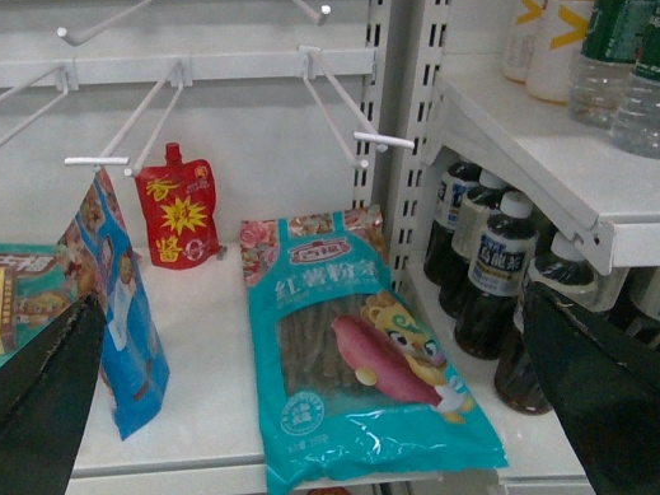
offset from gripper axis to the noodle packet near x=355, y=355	right by 82 mm, then down by 308 mm
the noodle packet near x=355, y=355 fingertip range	419 mm
